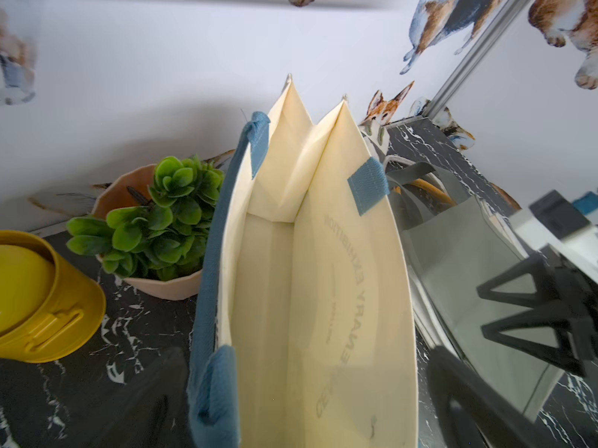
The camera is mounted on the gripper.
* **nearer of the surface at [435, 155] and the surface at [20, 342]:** the surface at [20, 342]
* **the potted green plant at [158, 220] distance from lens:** 22cm
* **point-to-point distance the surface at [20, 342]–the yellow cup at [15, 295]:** 4cm
